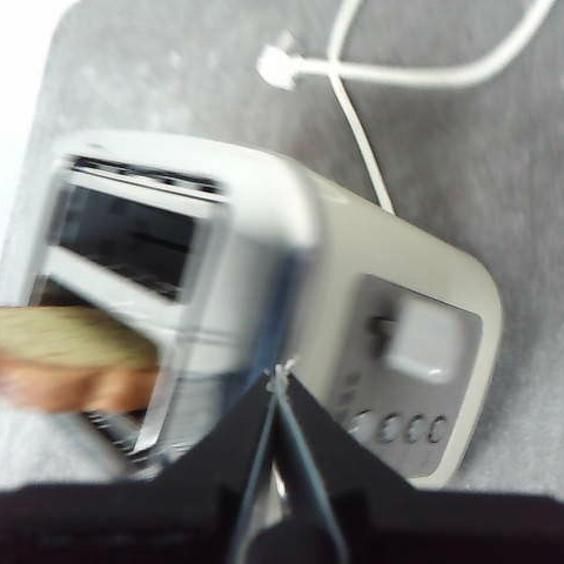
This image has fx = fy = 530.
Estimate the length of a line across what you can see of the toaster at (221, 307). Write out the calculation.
Physical size ~ 27.5 cm
Edge pixels: (20, 298), (501, 321)
Size in the image = sqrt((501 - 20)**2 + (321 - 298)**2) = 482 px
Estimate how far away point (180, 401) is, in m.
0.201
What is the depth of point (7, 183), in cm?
108.6
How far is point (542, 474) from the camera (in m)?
0.279
